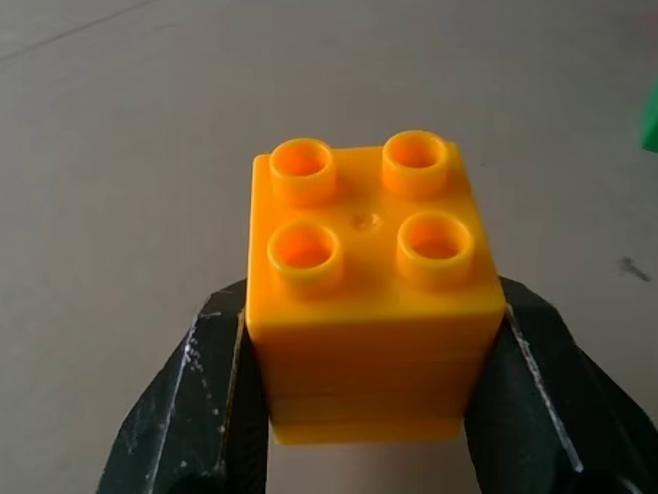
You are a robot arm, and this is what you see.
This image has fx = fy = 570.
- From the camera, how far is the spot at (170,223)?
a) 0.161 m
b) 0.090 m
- a)
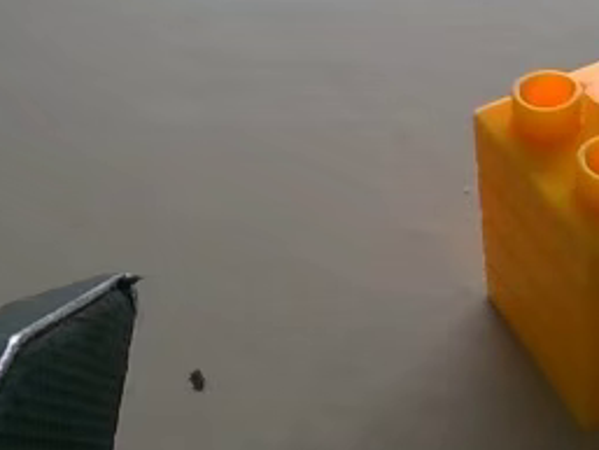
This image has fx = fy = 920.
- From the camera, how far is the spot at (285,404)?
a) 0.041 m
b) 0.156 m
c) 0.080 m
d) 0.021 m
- b)
